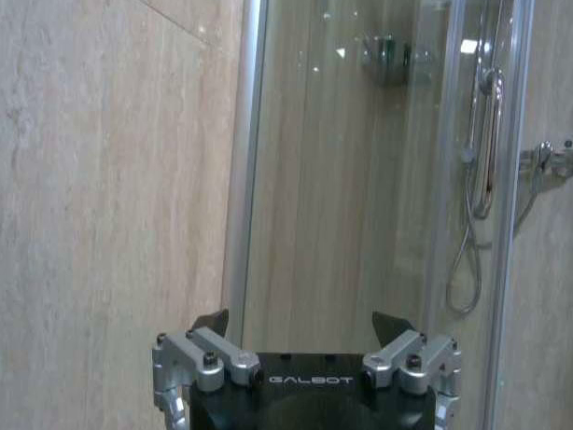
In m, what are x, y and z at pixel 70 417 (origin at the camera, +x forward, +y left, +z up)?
(0.414, 0.299, -0.210)

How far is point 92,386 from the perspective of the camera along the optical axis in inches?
17.12

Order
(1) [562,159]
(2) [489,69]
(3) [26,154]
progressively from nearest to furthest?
1. (3) [26,154]
2. (2) [489,69]
3. (1) [562,159]

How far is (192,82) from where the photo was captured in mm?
531

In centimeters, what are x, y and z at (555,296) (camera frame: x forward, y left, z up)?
(96.5, -86.3, -19.5)

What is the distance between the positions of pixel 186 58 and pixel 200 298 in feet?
1.08

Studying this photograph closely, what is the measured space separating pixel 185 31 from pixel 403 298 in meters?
0.48

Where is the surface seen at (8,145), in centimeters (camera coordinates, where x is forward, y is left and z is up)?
(33.8, 31.1, 5.9)

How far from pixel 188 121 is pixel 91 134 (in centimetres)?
16.0

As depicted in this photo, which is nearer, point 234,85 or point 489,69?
point 489,69

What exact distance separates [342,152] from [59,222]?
42.4cm

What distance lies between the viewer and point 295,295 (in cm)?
56.9

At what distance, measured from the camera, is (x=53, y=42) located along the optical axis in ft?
1.19

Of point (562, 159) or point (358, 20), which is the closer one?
point (358, 20)

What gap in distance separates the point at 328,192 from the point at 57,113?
0.40 m

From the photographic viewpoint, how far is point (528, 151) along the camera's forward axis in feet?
3.29

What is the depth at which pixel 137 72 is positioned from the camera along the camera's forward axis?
0.45 meters

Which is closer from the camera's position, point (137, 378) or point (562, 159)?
point (137, 378)

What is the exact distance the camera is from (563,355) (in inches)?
37.33

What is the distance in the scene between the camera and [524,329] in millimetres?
1000

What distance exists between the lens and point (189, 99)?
1.733 feet

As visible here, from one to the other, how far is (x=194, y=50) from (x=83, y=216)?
27.2 centimetres

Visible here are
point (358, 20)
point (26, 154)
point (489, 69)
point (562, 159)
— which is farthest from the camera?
point (562, 159)
